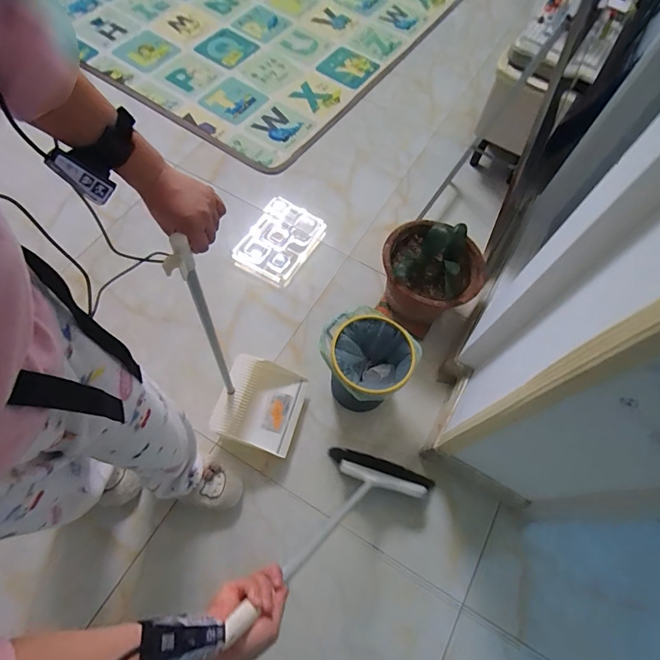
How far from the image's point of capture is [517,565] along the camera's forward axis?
1166 mm

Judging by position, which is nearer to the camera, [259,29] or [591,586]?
[591,586]

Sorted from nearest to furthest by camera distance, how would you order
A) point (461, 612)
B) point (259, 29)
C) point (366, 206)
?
point (461, 612), point (366, 206), point (259, 29)

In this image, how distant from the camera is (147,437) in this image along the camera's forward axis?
70.6 cm

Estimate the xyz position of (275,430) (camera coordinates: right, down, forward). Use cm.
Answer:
(-16.0, 29.7, 123.0)

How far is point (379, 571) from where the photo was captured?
3.774ft

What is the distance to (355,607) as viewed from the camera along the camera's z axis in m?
1.116

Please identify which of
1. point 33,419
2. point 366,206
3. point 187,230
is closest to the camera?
point 33,419

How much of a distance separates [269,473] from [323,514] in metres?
0.191

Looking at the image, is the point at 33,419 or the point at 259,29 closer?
the point at 33,419

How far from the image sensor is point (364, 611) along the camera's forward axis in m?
1.113

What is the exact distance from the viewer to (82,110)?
1.478ft

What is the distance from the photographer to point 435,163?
181.4 cm

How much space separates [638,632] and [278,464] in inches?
46.83

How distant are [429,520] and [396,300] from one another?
732 millimetres

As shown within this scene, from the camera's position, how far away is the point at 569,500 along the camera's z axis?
3.303 feet

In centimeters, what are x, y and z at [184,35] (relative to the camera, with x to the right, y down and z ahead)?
(-72.3, -146.6, 207.8)

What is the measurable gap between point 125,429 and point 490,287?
1.207 m

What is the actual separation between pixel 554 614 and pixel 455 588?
0.429m

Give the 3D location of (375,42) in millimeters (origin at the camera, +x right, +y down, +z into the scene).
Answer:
(238, -1519, 2201)

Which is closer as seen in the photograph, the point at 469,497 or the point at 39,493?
the point at 39,493

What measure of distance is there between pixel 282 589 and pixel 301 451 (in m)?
0.751

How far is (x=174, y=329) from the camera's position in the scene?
1.362m
